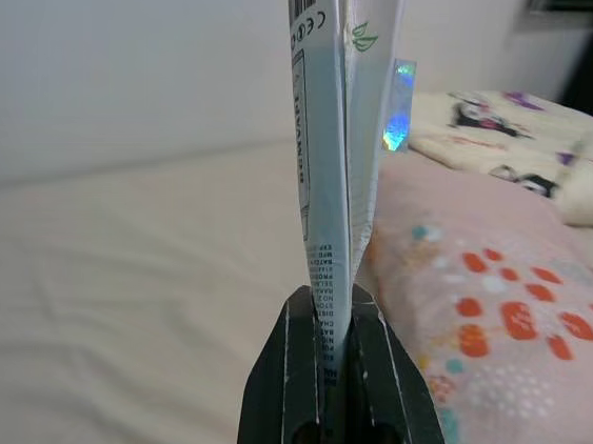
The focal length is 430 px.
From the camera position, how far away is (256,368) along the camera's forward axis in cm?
7.4

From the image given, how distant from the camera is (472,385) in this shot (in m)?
0.397

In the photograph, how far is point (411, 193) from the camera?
67.4 cm

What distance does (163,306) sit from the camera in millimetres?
577

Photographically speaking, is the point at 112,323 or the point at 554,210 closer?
the point at 112,323

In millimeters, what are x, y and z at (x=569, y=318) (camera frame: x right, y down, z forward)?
(286, 101, 448)

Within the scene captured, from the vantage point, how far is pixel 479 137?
3.568ft

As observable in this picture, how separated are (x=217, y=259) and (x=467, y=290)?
14.37 inches

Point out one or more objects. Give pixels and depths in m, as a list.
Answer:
- flat white wrapper (338, 130): 0.090 m

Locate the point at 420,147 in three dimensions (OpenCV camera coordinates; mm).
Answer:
(306, -182, 1062)

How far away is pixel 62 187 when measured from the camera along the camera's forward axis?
2.615 ft

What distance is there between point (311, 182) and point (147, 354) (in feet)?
1.624

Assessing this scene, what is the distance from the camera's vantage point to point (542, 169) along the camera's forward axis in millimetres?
958

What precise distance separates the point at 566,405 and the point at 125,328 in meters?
0.483

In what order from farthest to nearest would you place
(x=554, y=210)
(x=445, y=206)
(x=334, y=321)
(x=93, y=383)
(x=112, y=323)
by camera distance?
(x=554, y=210) > (x=445, y=206) > (x=112, y=323) > (x=93, y=383) > (x=334, y=321)

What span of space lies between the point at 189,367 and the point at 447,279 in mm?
322

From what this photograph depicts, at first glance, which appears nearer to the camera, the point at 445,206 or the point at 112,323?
the point at 112,323

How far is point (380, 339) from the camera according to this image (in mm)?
77
